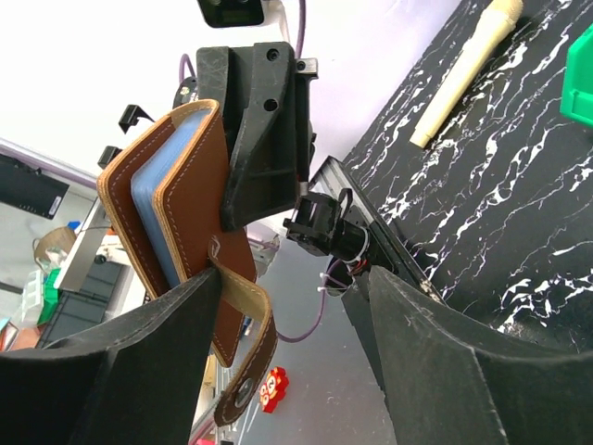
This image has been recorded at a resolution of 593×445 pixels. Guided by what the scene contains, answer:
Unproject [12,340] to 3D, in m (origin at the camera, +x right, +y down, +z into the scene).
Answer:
(-1.650, 0.663, 2.083)

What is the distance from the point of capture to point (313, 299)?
676 millimetres

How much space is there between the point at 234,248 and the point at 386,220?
0.445 metres

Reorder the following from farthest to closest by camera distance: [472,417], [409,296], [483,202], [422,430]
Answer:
[483,202]
[409,296]
[422,430]
[472,417]

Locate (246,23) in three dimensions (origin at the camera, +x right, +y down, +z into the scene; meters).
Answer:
(-0.032, -0.130, 0.232)

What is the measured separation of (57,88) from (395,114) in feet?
2.100

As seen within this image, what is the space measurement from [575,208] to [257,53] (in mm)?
334

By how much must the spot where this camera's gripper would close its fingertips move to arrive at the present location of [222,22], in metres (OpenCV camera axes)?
(-0.046, -0.150, 0.082)

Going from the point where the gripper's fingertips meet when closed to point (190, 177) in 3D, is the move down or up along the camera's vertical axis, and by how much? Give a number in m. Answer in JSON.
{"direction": "up", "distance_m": 0.037}

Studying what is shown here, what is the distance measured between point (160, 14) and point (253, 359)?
694 mm

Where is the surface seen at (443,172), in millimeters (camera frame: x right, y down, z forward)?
(211, -77, 522)

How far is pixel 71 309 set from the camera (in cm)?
242.7

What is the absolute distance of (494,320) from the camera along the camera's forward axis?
0.372 metres

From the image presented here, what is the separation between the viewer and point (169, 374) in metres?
0.091

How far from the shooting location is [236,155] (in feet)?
0.610

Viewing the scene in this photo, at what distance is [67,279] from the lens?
907 millimetres

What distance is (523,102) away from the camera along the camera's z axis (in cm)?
45.0

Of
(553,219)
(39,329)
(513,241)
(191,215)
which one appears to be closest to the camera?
(191,215)

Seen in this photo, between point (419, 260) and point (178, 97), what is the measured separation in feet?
1.181

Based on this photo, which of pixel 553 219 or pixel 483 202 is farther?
pixel 483 202

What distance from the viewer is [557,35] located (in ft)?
1.475

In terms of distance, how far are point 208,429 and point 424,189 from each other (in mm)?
692

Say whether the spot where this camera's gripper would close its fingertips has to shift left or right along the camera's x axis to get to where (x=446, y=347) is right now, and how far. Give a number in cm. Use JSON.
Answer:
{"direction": "right", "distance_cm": 3.2}

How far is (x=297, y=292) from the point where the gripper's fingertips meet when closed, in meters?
0.600

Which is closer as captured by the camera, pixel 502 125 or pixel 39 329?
pixel 502 125

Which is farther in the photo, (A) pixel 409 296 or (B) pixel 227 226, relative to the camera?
(B) pixel 227 226

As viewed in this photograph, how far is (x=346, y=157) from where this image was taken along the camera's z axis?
793mm
